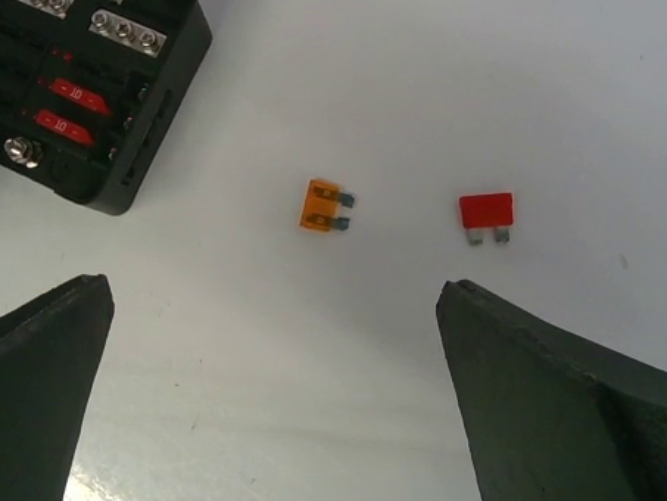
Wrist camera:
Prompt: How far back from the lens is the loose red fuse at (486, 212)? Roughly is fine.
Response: 22 cm

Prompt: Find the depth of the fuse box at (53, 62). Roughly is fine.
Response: 20 cm

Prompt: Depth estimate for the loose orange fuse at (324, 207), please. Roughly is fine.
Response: 22 cm

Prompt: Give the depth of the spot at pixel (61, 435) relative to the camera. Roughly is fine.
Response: 12 cm

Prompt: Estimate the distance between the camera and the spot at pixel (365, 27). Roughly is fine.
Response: 23 cm

